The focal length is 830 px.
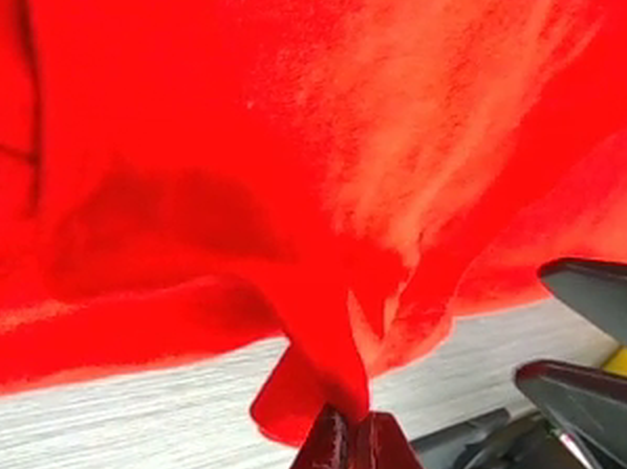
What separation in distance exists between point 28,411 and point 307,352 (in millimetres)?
79

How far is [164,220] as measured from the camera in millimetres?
144

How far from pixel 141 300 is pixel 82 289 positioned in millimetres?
16

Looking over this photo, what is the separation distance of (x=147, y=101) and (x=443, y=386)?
0.963 ft

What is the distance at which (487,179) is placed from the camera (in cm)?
22.5

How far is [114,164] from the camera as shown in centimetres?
13.0

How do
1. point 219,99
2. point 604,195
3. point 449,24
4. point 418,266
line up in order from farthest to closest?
point 604,195
point 418,266
point 449,24
point 219,99

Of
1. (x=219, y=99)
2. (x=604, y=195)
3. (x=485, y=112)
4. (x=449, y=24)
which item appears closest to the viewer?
(x=219, y=99)

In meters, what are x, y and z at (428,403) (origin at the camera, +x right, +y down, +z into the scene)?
(0.057, 0.083, 0.397)

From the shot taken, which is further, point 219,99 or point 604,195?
point 604,195

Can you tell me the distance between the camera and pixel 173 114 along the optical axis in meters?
0.133

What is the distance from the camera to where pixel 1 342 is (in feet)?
0.472

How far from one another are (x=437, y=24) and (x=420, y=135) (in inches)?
1.12

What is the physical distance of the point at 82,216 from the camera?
13.0cm

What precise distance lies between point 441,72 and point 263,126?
48 millimetres

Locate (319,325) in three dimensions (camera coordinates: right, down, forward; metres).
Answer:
(0.001, 0.017, 0.154)

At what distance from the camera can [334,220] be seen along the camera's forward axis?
0.187 meters

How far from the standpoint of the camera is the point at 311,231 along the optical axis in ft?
0.590

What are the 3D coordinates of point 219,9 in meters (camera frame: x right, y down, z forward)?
(-0.014, -0.034, 0.128)

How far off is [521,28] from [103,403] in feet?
0.440

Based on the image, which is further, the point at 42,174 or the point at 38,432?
the point at 38,432

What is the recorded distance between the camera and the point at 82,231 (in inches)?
5.19

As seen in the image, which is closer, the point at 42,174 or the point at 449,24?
the point at 42,174
